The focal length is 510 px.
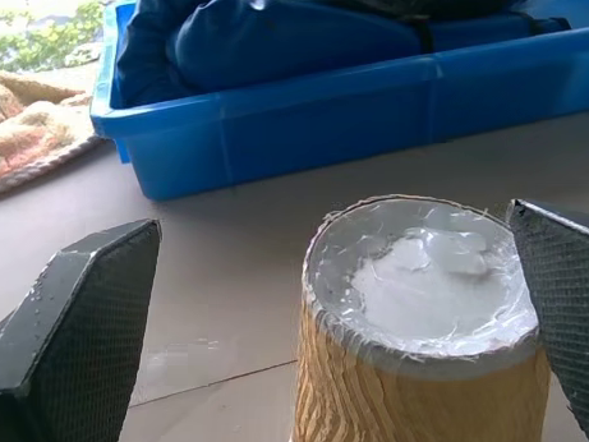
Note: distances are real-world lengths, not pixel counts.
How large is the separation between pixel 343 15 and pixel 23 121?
0.234 m

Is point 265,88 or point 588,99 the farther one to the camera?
point 588,99

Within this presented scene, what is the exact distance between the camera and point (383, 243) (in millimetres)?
123

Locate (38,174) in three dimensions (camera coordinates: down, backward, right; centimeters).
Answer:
(-3.1, -32.7, -16.7)

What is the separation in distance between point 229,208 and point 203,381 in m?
0.112

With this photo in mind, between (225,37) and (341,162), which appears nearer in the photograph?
(225,37)

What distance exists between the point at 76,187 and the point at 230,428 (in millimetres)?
202

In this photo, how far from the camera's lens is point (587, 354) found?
77 millimetres

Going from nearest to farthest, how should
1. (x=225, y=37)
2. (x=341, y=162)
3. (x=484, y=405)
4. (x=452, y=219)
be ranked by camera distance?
1. (x=484, y=405)
2. (x=452, y=219)
3. (x=225, y=37)
4. (x=341, y=162)

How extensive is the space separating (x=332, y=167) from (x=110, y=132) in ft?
0.420

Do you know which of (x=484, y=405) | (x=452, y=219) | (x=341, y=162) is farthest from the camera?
(x=341, y=162)

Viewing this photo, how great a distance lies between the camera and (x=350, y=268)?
0.118 meters

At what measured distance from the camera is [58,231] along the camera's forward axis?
27.9cm

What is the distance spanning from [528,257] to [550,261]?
0.011 meters

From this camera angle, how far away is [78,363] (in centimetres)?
6.6

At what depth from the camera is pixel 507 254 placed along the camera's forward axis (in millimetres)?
113

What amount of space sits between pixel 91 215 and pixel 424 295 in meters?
0.230

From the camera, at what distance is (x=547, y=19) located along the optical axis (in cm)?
31.7

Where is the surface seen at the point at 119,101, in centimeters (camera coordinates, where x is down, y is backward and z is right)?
(-6.8, -28.3, -9.9)

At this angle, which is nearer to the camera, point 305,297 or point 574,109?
point 305,297

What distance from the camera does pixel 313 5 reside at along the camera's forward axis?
0.903 ft

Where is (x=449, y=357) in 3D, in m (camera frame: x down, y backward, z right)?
(0.025, -0.094, 0.029)

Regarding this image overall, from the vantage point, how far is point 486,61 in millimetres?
289
